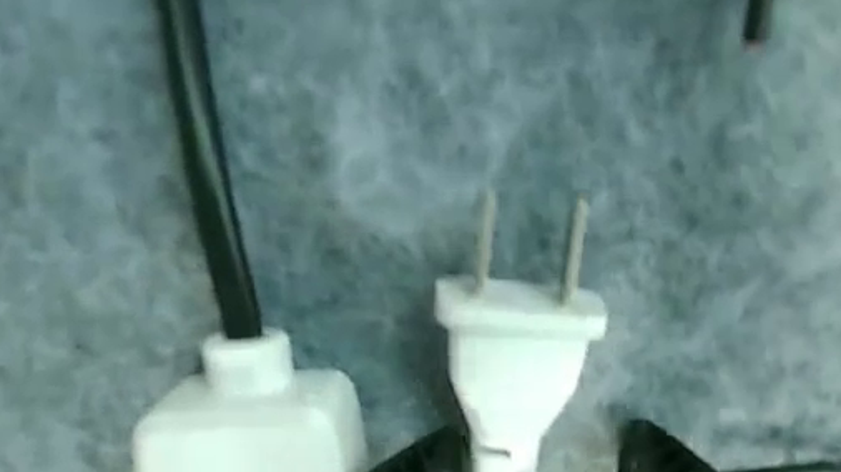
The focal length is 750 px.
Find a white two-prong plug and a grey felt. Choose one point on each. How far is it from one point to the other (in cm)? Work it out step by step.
White two-prong plug: at (519, 336), depth: about 9.8 cm
Grey felt: at (815, 226), depth: about 11.1 cm
Offset in the image plane: about 4.6 cm
Depth offset = 11.1 - 9.8 = 1.3 cm
Straight-line distance = sqrt(offset in the image plane^2 + depth offset^2) = sqrt(4.6^2 + 1.3^2) = 4.8 cm
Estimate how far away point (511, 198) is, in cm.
10.7
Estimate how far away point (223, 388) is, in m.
0.105
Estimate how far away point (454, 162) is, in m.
0.105
